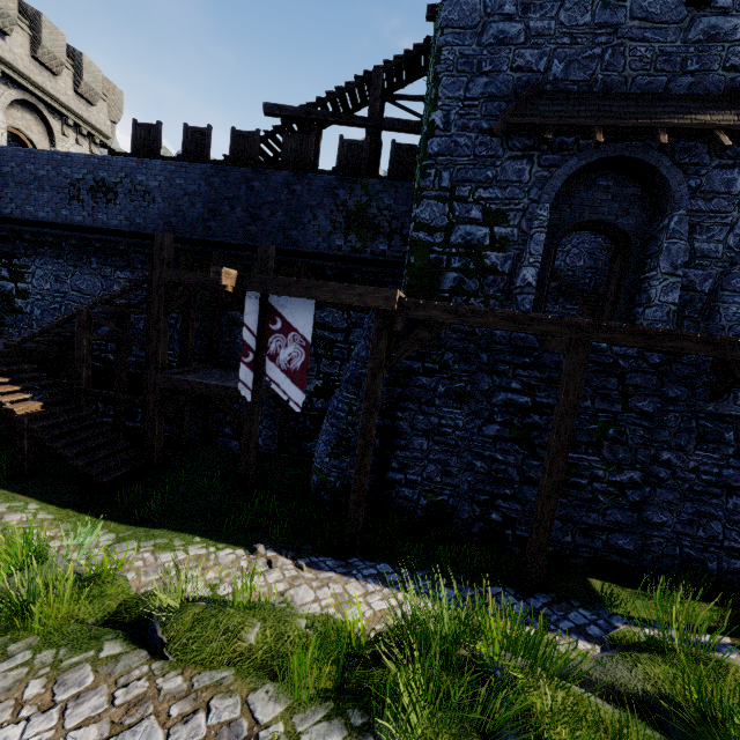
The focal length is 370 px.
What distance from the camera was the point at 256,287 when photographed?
27.2ft

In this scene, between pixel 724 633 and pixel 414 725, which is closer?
pixel 414 725

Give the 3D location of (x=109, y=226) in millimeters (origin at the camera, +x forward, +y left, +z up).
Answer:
(13703, 9656, 5331)

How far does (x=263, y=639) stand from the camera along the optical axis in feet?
13.1

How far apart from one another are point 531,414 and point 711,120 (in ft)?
25.2

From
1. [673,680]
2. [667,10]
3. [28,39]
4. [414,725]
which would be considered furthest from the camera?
[28,39]

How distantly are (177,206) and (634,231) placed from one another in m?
14.6

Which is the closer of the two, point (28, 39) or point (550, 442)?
point (550, 442)

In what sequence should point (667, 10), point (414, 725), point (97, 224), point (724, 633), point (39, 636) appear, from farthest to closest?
point (97, 224), point (667, 10), point (724, 633), point (39, 636), point (414, 725)

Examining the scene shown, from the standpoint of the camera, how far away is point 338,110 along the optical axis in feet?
48.1

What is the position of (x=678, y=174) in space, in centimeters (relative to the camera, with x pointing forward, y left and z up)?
(888, -739, 470)

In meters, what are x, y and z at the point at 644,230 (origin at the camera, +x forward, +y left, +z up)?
(9.97, -7.40, 3.75)

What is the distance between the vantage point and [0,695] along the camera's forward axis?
3.46m

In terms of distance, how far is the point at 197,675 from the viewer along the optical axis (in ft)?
11.6

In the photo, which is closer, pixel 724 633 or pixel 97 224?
pixel 724 633

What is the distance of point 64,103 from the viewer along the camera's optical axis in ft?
59.6

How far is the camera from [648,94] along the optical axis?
349 inches

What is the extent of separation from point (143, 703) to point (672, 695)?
16.8 feet

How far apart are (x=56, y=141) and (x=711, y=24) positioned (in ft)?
84.7

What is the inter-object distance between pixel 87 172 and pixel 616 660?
1933 centimetres

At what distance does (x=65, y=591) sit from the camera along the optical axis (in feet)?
16.5

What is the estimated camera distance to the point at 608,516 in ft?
30.2

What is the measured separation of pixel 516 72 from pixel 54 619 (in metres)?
14.0
